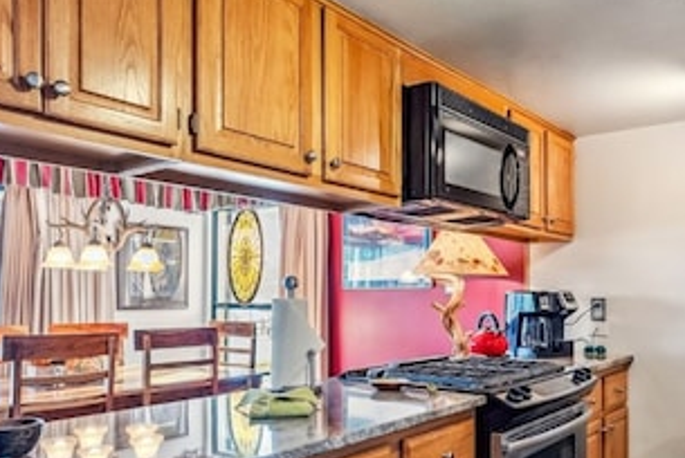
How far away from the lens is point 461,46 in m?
2.52

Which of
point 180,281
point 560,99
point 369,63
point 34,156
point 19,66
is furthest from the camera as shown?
point 180,281

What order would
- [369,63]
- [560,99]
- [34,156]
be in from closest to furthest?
[34,156], [369,63], [560,99]

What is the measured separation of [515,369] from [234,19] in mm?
1669

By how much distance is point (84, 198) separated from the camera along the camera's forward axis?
17.3 feet

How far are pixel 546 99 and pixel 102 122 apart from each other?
2167mm

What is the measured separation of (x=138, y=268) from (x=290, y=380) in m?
2.91

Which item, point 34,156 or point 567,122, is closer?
point 34,156

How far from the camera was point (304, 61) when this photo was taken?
209cm

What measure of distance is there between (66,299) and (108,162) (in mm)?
3830

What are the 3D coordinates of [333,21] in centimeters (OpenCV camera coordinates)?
(-1, -65, 221)

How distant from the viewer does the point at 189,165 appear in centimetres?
181

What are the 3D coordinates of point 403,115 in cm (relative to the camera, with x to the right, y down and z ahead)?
(24, -41, 247)

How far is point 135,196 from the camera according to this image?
4.72 m

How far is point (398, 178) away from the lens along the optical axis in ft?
7.91

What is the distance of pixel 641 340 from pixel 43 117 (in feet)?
9.90

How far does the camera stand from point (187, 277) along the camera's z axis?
20.1 feet

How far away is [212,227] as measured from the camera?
20.4 feet

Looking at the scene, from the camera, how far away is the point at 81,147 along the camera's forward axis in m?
1.70

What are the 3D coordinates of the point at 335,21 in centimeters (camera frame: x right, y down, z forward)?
(0, -65, 222)

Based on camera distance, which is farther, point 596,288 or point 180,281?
point 180,281

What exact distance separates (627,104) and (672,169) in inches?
21.0

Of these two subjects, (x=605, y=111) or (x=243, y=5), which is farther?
(x=605, y=111)
